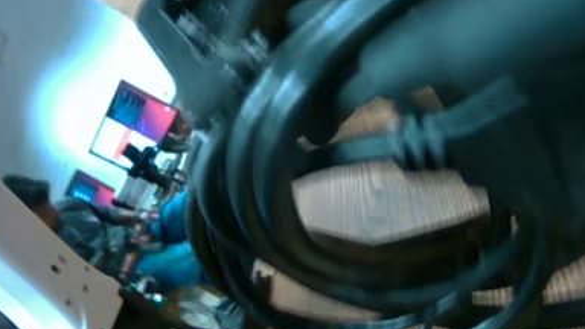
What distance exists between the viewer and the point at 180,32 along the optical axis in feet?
0.369

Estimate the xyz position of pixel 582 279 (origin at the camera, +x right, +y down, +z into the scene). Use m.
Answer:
(0.127, 0.050, 0.205)

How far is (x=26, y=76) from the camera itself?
3.532 m

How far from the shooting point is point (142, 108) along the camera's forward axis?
312.4cm

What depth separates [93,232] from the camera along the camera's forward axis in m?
2.021

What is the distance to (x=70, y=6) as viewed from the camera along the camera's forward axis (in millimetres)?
3651

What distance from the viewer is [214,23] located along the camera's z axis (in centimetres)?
12.4

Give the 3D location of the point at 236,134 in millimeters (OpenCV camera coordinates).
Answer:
(-9, -5, 81)

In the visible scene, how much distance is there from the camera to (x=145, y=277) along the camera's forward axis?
74.84 inches

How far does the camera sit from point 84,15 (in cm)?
364.7

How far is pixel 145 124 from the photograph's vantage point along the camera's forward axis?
308.5cm

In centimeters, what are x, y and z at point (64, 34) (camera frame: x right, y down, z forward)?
(-159.6, -91.2, 362.5)
